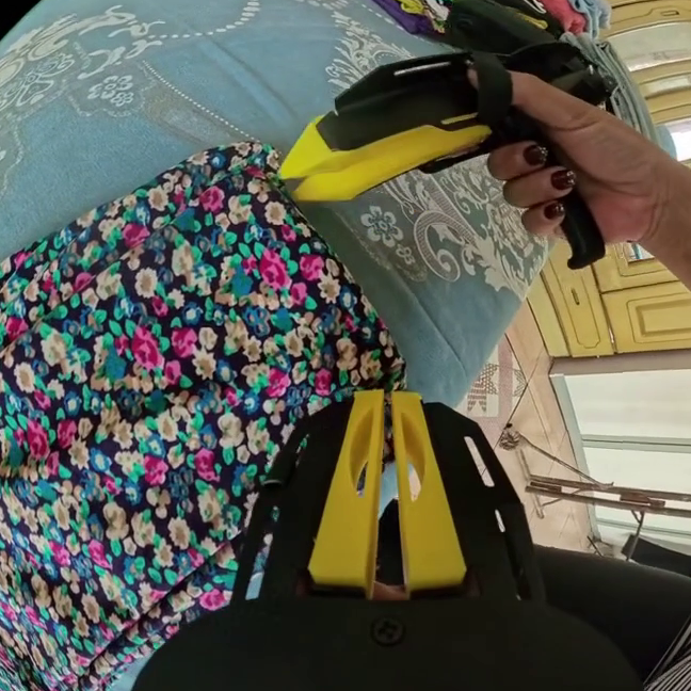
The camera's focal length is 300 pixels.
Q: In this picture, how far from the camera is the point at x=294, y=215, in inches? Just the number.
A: 7.2
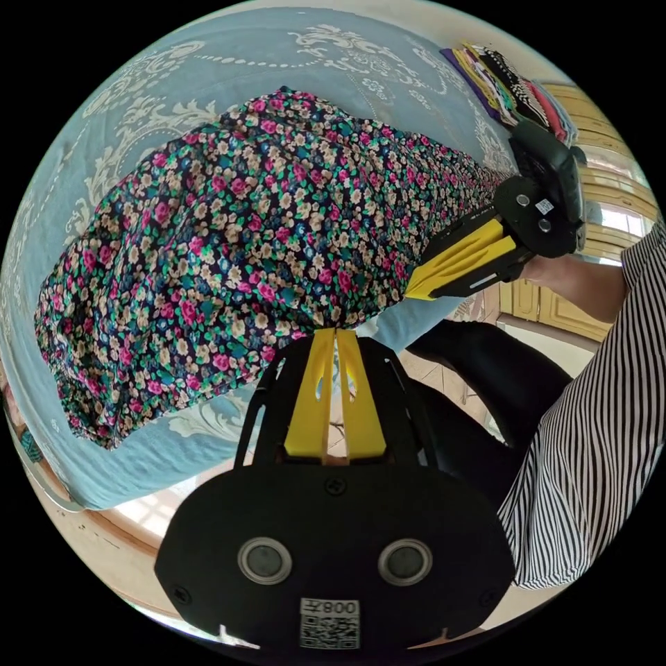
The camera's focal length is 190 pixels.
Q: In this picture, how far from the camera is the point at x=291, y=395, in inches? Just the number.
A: 3.2
